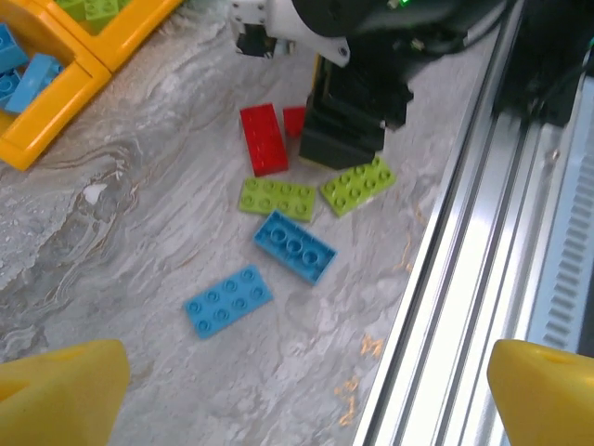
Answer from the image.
<question>How far back from the lens is the spot at x=196, y=20?</question>
<answer>15.5 inches or so.</answer>
<question>Any idea how far the spot at x=184, y=335 is from the spot at x=421, y=178?</question>
<answer>That's roughly 9.8 inches.</answer>
<question>How far does the camera sit from the spot at x=184, y=335?</question>
<answer>It's about 11.6 inches away.</answer>
<question>what depth is the spot at x=253, y=235 at</question>
<answer>Close to 12.6 inches.</answer>
<question>Which lies at the greater depth: the spot at x=573, y=33 or the spot at x=376, y=41?</question>
<answer>I'd go with the spot at x=573, y=33.</answer>
<question>Does the spot at x=577, y=431 appear closer to the camera than the spot at x=421, y=178 in this picture? Return a boolean.</question>
<answer>True</answer>
